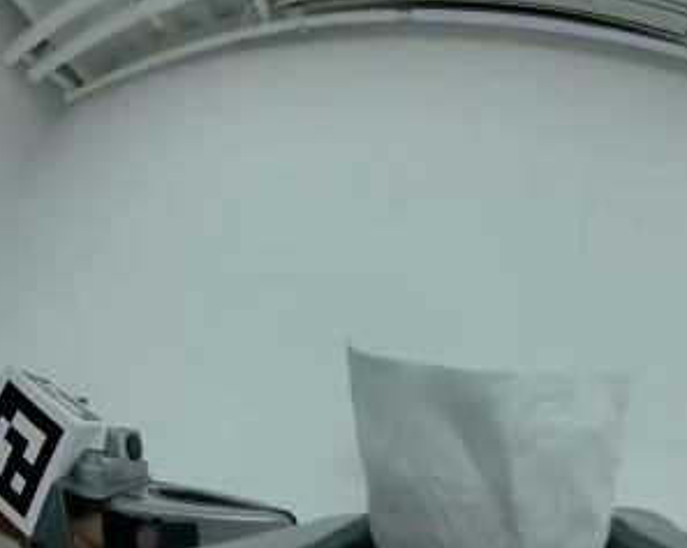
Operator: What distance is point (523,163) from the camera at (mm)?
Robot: 895
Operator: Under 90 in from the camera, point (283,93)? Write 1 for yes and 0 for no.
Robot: 1
